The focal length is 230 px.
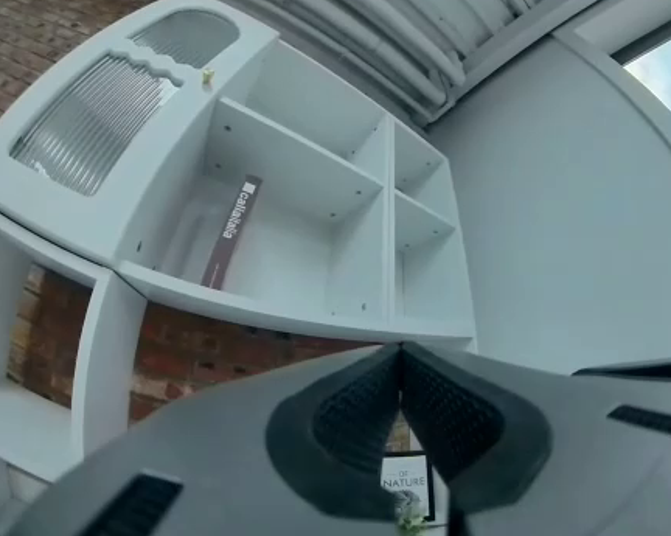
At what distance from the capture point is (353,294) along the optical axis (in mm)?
514

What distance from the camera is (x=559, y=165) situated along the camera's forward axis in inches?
22.50

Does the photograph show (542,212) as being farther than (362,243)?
Yes

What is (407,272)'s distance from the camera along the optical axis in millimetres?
776

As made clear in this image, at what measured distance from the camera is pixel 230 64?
353 mm

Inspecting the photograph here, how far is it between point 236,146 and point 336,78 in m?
0.350

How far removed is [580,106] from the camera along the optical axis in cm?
47.0

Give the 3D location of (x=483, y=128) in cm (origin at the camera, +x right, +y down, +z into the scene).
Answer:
(76.7, -74.0, 93.4)

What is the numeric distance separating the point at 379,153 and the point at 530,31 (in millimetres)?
1267

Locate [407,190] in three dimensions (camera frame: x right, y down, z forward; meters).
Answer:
(0.284, -0.311, 0.873)

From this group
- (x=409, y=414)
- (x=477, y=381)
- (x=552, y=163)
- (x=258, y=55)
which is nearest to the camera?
(x=477, y=381)

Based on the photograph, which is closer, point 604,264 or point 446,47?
point 604,264

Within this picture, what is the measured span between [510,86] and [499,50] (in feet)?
0.779

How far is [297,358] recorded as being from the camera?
62.7 cm

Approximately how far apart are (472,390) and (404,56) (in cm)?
154.1

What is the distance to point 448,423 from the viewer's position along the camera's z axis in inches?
2.94

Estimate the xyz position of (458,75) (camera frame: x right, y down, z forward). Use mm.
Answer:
(596, -997, 842)

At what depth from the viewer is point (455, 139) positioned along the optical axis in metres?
1.112

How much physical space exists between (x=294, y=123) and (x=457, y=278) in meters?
0.705

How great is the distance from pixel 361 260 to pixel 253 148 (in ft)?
1.074

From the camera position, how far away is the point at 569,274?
1.740 feet

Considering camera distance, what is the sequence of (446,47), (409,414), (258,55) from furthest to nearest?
1. (446,47)
2. (258,55)
3. (409,414)

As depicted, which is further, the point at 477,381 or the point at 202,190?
the point at 202,190
